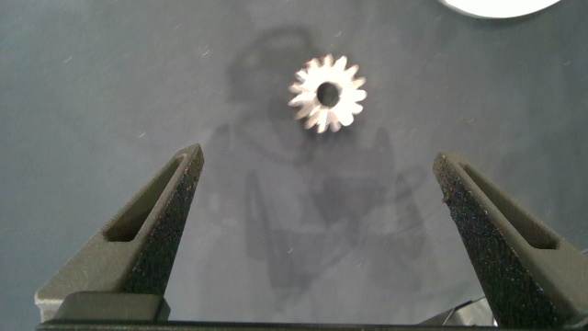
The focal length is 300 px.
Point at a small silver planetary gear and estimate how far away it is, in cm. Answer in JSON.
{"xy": [325, 87], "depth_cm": 17.4}
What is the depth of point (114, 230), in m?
0.079
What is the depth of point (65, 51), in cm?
17.2
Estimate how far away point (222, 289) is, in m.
0.236
